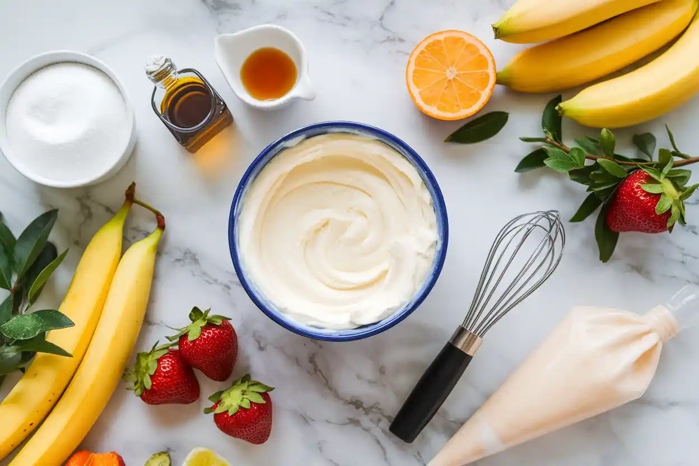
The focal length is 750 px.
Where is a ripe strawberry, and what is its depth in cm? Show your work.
Location: (647, 203)
Edge pixels: (606, 213), (695, 188)
Size in the image = √((695 - 606)² + (213 - 188)²) = 92 px
Physical size ≈ 7.0 cm
Distance = focal length · physical size / size in the image = 750 · 7.0 / 92 = 57.1 cm
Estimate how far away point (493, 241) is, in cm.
62.3
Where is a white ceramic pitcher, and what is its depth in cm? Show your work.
Location: (253, 42)
Edge pixels: (214, 39), (315, 92)
Size in the image = √((315 - 214)² + (92 - 39)²) = 114 px
Physical size ≈ 8.9 cm
Distance = focal length · physical size / size in the image = 750 · 8.9 / 114 = 58.6 cm
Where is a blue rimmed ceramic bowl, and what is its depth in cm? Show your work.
Location: (295, 140)
Edge pixels: (322, 339), (354, 124)
Size in the image = √((354 - 322)² + (339 - 124)²) = 217 px
Physical size ≈ 16.4 cm
Distance = focal length · physical size / size in the image = 750 · 16.4 / 217 = 56.7 cm
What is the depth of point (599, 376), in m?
0.578
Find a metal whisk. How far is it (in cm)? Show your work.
Location: (488, 307)
Edge pixels: (397, 437), (555, 210)
Size in the image = √((555 - 397)² + (437 - 210)²) = 277 px
Physical size ≈ 22.7 cm
Distance = focal length · physical size / size in the image = 750 · 22.7 / 277 = 61.5 cm
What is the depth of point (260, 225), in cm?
58.7
